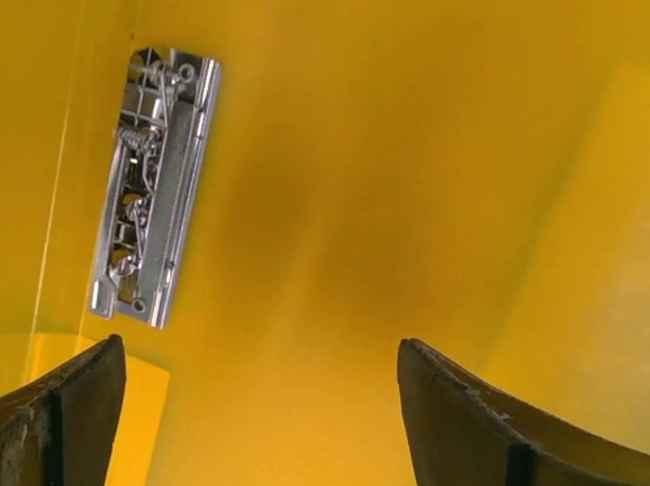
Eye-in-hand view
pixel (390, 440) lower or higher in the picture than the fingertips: lower
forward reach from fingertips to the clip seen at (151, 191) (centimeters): 7.3
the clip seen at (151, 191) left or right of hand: left
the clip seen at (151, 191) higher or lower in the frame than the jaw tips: higher
